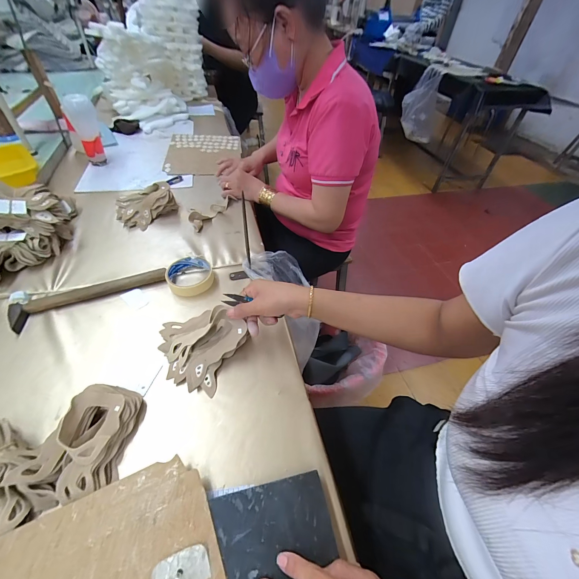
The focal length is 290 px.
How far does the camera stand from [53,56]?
1364mm

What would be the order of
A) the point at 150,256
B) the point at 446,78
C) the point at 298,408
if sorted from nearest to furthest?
the point at 298,408 → the point at 150,256 → the point at 446,78

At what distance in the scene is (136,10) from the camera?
1.098 m

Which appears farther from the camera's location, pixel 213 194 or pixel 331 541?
pixel 213 194

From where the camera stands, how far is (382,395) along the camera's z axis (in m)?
1.159

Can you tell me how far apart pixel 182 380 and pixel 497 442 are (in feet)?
1.225

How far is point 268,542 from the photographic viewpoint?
0.292 meters

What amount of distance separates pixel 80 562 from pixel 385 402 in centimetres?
105.6

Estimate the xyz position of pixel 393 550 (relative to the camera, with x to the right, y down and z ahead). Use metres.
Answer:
(0.122, 0.308, 0.338)

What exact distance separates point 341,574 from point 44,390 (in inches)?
17.34

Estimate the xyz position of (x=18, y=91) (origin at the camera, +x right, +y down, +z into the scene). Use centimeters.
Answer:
(-109.7, -80.1, 116.0)

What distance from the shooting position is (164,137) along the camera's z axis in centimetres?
101.8

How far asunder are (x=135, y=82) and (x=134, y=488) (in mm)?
1290

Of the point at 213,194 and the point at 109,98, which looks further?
the point at 109,98

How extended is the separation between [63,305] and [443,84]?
271.9 cm

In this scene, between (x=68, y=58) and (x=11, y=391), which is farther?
(x=68, y=58)

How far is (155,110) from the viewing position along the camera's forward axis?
111.9 centimetres

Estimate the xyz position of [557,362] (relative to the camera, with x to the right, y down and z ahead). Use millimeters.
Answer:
(169, 46, 181)

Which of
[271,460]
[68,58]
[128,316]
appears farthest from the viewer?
[68,58]

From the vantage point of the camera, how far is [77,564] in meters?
0.272

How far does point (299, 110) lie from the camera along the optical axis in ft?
2.129

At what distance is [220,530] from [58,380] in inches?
12.31

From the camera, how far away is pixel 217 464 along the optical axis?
35.5 centimetres
